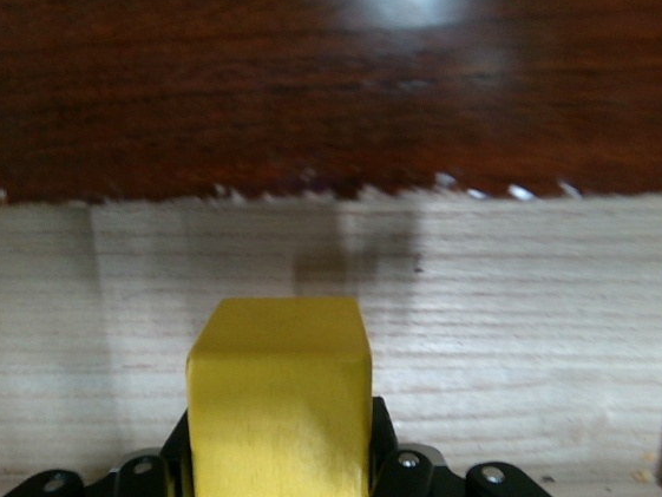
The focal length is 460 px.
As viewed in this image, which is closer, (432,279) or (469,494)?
(469,494)

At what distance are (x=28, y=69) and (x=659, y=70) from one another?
0.228m

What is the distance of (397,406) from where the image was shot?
0.638ft

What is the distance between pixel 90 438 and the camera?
197 millimetres

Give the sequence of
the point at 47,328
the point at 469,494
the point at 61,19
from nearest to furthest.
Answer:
the point at 469,494, the point at 61,19, the point at 47,328

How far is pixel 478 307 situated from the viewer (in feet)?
0.610

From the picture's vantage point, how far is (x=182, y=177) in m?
0.174

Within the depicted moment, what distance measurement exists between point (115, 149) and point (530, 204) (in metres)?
0.161

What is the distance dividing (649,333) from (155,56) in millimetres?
222

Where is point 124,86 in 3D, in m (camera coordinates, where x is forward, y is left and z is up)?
(0.165, 0.076, 0.060)

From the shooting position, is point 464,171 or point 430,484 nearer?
point 430,484

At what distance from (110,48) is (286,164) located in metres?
0.075

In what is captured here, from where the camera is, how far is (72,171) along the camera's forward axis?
173mm

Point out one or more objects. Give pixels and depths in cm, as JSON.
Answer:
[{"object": "tray floor", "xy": [503, 335], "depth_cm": 18.8}]

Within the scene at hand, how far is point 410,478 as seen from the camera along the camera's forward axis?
10.7cm

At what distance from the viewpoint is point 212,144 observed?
0.171 m

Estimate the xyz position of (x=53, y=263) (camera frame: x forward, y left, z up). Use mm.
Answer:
(182, 113, -6)

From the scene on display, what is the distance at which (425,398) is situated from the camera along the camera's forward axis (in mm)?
194
